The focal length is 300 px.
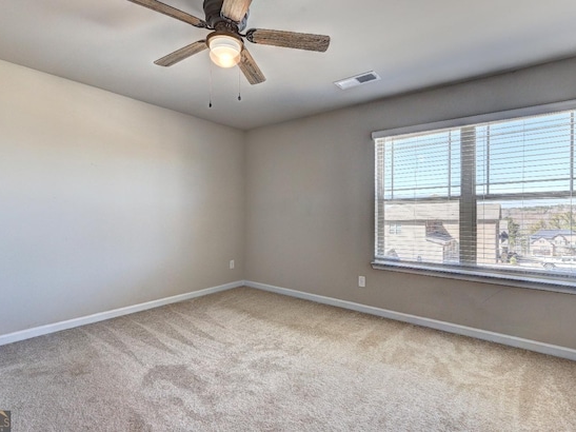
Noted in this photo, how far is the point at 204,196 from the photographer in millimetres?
4333

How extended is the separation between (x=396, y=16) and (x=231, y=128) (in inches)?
121

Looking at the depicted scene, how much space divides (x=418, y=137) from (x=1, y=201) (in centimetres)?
405

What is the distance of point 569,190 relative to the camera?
8.39 feet

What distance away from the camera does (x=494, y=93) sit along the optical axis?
2.87 meters

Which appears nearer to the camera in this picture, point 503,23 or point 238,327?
point 503,23

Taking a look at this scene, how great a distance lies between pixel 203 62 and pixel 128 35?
23.5 inches

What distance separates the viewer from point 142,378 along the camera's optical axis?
215 cm

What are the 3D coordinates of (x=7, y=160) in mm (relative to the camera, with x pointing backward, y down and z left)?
(-2672, -493, 2494)

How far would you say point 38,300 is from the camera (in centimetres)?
285

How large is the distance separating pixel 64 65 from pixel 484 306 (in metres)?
4.45

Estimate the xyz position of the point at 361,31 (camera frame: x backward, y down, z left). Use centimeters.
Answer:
(-222, -134, -53)

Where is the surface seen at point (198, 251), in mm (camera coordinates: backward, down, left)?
(-4246, 492, 1255)

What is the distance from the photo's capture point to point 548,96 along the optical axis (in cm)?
264

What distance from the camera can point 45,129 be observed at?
2874 millimetres

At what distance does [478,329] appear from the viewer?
293 cm

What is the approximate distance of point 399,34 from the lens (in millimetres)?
2265

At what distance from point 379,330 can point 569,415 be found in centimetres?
146

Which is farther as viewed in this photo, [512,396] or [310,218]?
[310,218]

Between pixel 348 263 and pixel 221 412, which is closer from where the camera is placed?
pixel 221 412

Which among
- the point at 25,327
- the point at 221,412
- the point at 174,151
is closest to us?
the point at 221,412

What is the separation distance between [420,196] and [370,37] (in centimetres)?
172

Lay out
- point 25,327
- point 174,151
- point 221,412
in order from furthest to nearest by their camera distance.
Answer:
point 174,151 → point 25,327 → point 221,412
